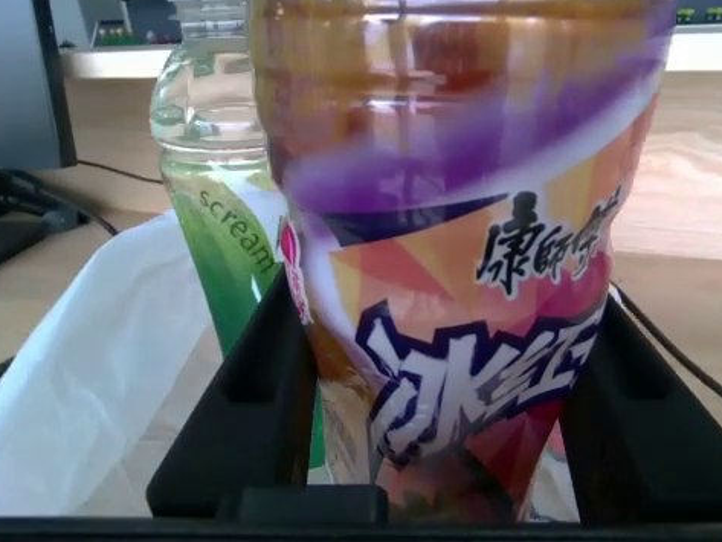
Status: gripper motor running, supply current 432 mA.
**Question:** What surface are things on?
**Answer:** A light wooden desk or table

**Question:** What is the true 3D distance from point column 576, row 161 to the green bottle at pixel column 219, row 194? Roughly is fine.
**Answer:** 0.12 m

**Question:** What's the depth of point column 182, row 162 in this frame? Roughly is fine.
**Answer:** 0.16 m

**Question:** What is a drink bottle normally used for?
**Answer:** It is used to hold a beverage for drinking.

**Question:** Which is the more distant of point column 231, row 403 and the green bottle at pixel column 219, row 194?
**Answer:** The green bottle at pixel column 219, row 194

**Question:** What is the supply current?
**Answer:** 432 mA

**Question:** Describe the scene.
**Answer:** A drink bottle with a colorful orange, red and purple label is held up close between black gripper fingers. Behind it are another bottle with a green label and some white, crinkled plastic-like material. Pale wood, a white shelf and dark cables are in the background.

